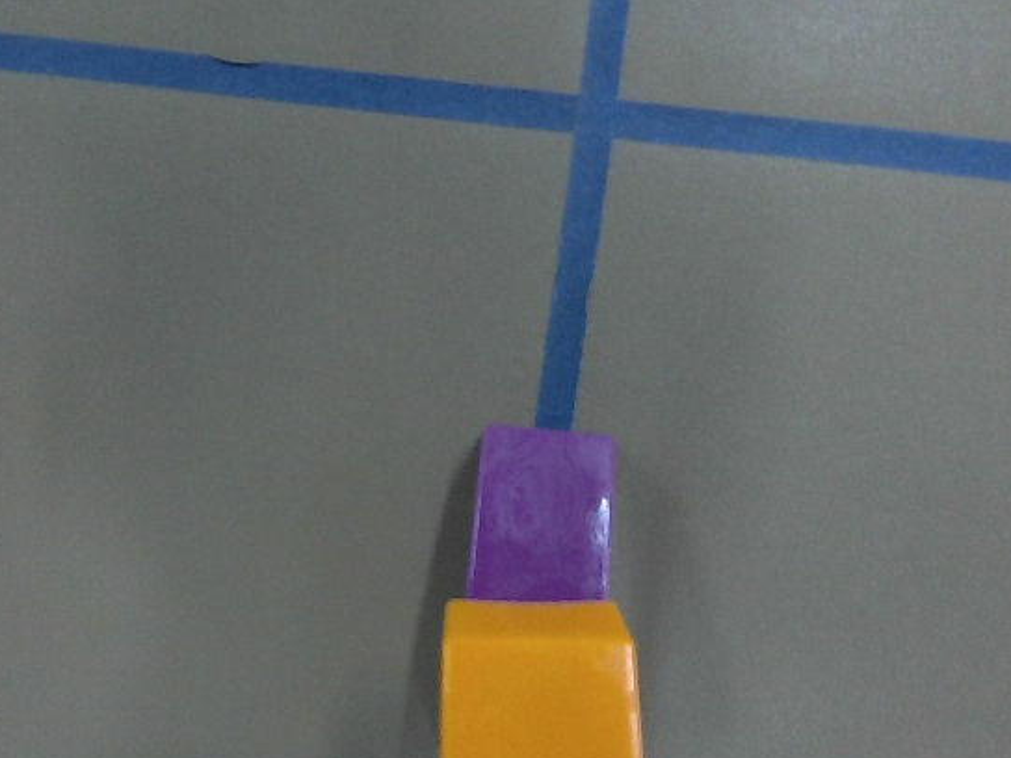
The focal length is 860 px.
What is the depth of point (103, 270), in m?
0.225
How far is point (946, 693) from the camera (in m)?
0.212
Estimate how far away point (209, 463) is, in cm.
22.3
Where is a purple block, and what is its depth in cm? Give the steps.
Position in the image: (547, 482)
Opposite edges: (477, 511), (611, 519)
Size in pixels = sqrt((611 - 477)^2 + (519 - 511)^2) = 134 px
Actual size ≈ 2.9 cm
Distance = focal length * actual size / size in pixels = 860 * 2.9 / 134 = 18.6 cm
